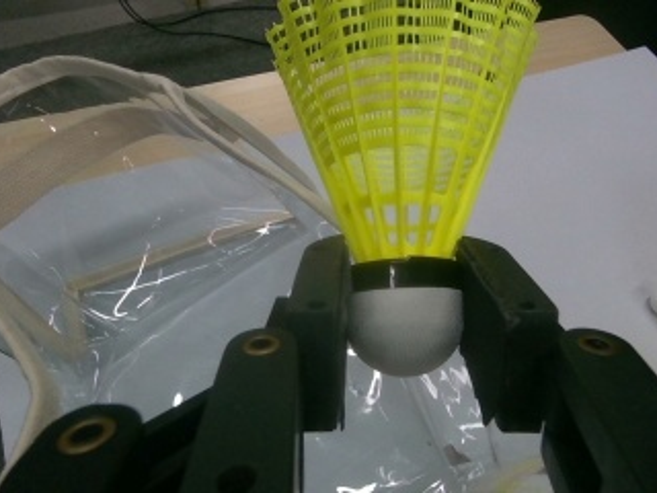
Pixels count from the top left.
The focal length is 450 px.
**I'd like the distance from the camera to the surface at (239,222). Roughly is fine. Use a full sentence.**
The camera is separated from the surface at (239,222) by 369 mm.

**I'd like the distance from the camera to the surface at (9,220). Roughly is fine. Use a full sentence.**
The camera is separated from the surface at (9,220) by 252 mm.

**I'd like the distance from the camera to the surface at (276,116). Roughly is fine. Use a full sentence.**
The camera is separated from the surface at (276,116) by 462 mm.

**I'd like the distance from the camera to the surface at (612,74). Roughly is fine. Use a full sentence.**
The camera is separated from the surface at (612,74) by 550 mm.

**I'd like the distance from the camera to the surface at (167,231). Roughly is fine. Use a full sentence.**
The camera is separated from the surface at (167,231) by 359 mm.

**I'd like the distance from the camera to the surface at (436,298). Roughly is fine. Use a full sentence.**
The camera is separated from the surface at (436,298) by 83 mm.

